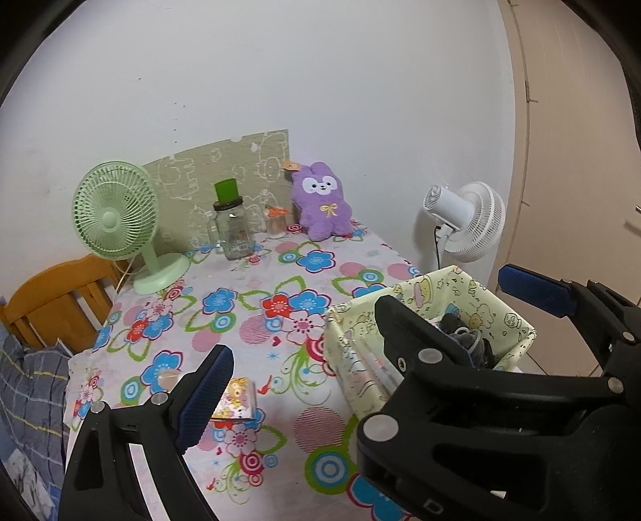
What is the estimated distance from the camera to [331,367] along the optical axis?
29.0cm

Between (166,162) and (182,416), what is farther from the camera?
(166,162)

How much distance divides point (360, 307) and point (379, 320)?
0.531 ft

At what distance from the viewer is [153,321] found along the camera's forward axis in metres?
0.404

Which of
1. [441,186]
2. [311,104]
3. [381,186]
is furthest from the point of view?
[381,186]

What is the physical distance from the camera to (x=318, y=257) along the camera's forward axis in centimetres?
54.6

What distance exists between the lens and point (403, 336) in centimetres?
8.5

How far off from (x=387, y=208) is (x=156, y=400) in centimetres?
84.4

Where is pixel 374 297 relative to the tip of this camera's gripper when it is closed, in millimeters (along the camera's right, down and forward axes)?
(57, -16, 138)

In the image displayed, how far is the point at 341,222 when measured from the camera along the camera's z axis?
0.608 meters

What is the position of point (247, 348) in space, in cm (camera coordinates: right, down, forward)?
(-11.3, 10.2, 34.5)

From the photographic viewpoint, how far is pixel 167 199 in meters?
0.556

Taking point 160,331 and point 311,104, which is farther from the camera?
point 311,104

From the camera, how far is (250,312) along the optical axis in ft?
1.354

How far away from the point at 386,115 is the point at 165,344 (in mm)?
828

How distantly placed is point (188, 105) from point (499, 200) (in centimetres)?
94.5

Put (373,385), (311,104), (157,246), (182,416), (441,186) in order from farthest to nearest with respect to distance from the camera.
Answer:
(441,186) > (157,246) > (311,104) > (373,385) > (182,416)

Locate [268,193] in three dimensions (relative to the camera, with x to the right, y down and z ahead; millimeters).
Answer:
(-155, -243, 656)

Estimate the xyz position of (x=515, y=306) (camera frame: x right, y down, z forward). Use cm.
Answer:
(105.6, 14.4, 104.6)

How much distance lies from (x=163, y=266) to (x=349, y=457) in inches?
23.39

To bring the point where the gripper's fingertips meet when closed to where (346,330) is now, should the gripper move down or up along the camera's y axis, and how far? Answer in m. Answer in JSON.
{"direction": "down", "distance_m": 0.022}

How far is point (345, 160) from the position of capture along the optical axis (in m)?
0.674

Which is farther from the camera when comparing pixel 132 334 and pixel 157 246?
pixel 157 246

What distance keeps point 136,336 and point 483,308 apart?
579 millimetres

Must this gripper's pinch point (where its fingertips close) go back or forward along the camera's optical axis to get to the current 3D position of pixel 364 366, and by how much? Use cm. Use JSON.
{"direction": "forward", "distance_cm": 6.5}

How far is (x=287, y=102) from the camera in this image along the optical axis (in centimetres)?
53.2

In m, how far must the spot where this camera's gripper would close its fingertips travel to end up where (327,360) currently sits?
0.178
